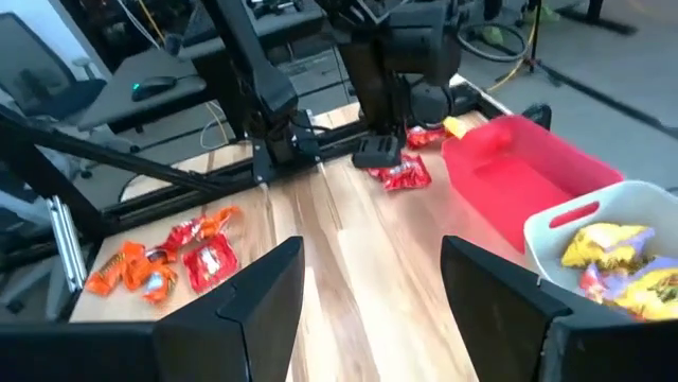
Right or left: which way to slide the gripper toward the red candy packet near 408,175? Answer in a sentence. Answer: I'm going with right.
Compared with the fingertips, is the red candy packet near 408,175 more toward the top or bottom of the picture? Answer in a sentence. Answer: The red candy packet near 408,175 is nearer the top of the picture than the fingertips.
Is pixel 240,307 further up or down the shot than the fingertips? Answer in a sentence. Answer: In the shot, pixel 240,307 appears further down.
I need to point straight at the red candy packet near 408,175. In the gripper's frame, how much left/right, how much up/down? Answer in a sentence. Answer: The gripper should go 0.087 metres right and 0.111 metres down.
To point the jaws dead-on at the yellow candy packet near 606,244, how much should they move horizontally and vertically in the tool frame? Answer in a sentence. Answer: Go 0.249 metres right and 0.114 metres down.
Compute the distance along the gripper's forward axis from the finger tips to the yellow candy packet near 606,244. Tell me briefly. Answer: Around 0.203 metres forward.
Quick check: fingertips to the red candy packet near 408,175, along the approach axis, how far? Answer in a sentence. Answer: That'd be 0.415 metres.
